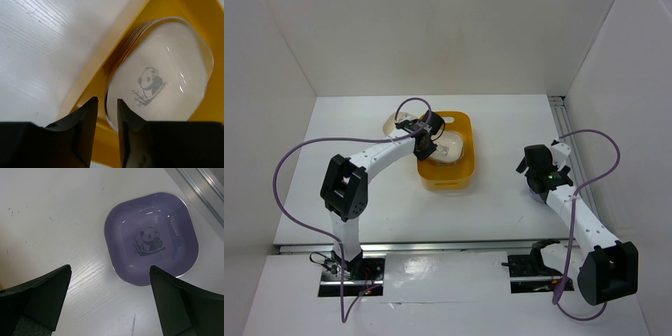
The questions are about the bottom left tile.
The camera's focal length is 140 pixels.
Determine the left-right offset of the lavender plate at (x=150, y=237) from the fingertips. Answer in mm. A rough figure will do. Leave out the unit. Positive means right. 72
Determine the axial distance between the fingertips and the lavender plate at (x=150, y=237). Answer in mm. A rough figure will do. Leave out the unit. 103
